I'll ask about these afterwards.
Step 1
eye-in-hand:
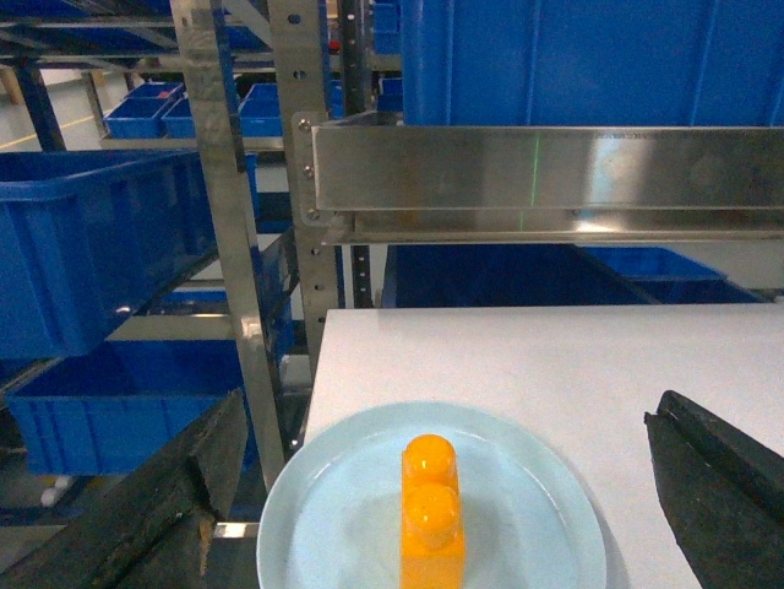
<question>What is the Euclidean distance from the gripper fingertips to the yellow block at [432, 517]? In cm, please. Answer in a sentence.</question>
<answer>From the fingertips, the distance to the yellow block at [432, 517] comes to 14.6 centimetres.</answer>
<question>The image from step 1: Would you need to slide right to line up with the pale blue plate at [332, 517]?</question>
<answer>Nope.</answer>
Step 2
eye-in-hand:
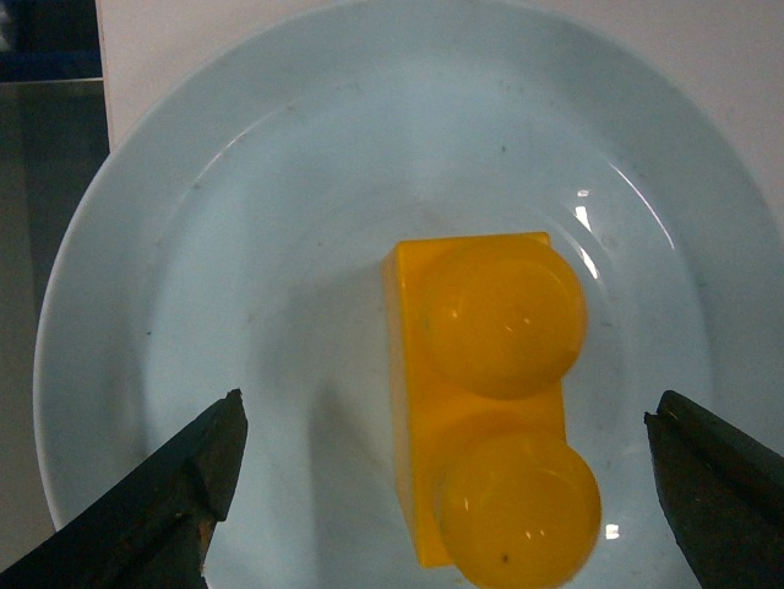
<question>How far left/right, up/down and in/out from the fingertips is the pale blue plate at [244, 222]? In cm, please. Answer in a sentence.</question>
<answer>Relative to the gripper's fingertips, the pale blue plate at [244, 222] is positioned 4.8 centimetres left, 2.5 centimetres up and 4.5 centimetres forward.</answer>
